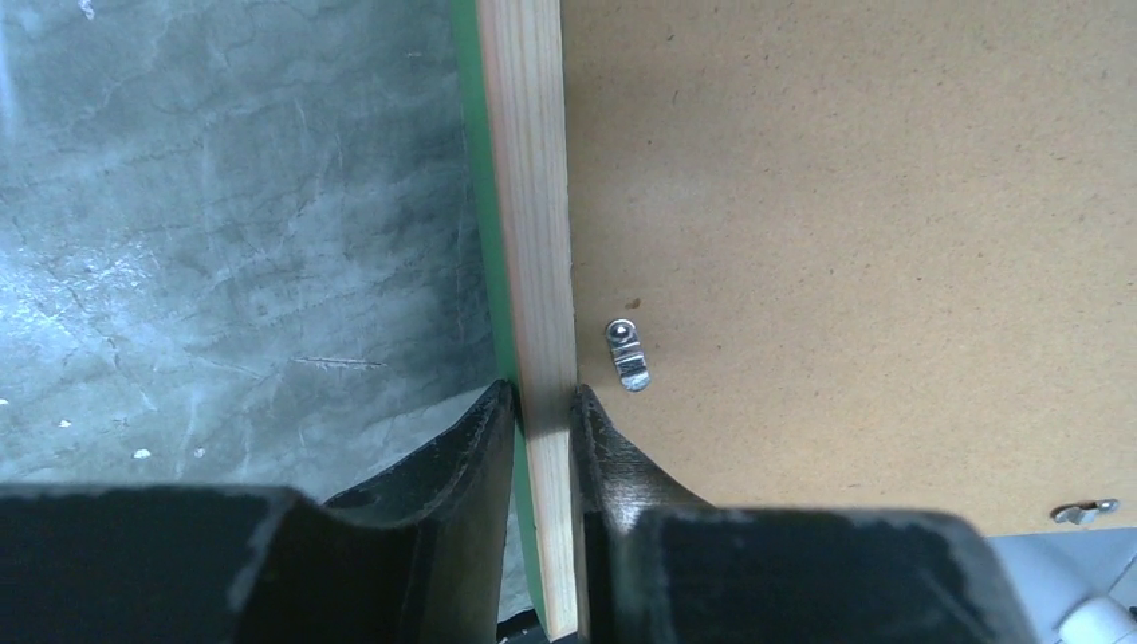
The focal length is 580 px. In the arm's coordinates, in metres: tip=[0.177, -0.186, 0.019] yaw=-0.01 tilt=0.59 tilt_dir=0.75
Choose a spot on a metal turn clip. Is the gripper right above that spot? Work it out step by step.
Metal turn clip: pixel (626, 354)
Spot straight below the gripper: (543, 393)
Offset right in the image ≈ 0.032 m
Offset up in the image ≈ -0.004 m
Image right, in the arm's axes = (cos(yaw), sin(yaw)) = (cos(-0.01), sin(-0.01)) = (1.000, -0.010)
Image up, in the arm's axes = (-sin(yaw), cos(yaw)) = (0.010, 1.000)
Move = offset right × image right + offset up × image up = 0.032 × (1.000, -0.010) + (-0.004) × (0.010, 1.000) = (0.032, -0.004) m
Target = tip + move = (0.177, -0.186) + (0.032, -0.004) = (0.209, -0.190) m
Distance to move = √(0.032² + (-0.004)²) = 0.032 m
Lined up (within 0.02 m)? 0.032 ≥ 0.02, so no
